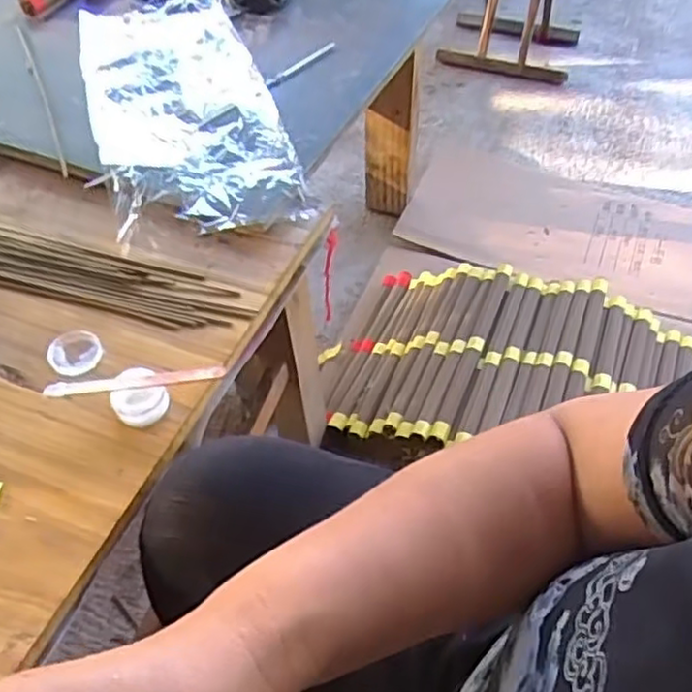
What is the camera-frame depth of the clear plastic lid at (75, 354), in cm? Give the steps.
Edge pixels: (46, 354), (103, 354)
True size parallel to the image plane ~ 4.4 cm
Size in pixels = 103 - 46 = 57 px
Focal length ~ 680 px
Depth = focal length * true size / size in pixels = 680 * 4.4 / 57 = 52.5 cm
